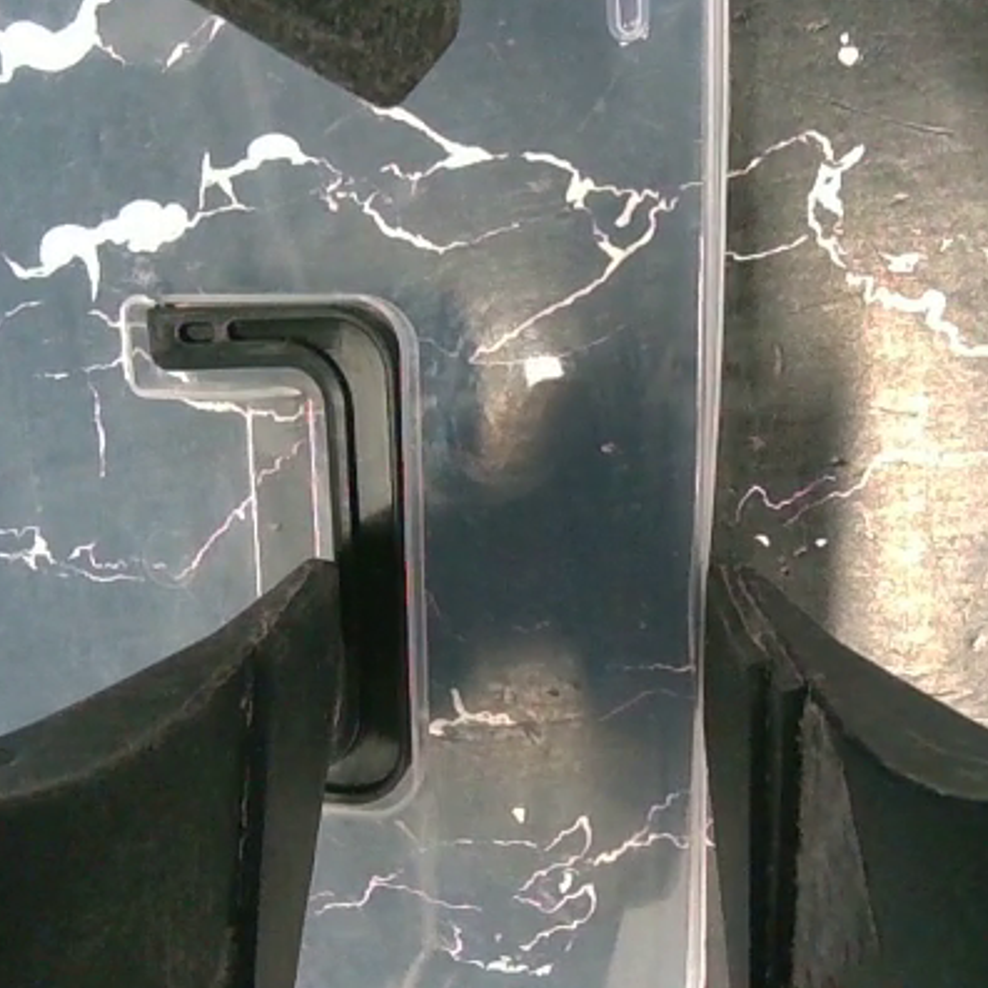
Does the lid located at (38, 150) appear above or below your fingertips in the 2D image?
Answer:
above
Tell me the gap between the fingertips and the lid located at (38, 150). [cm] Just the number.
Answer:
11.3
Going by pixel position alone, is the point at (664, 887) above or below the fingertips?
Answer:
below
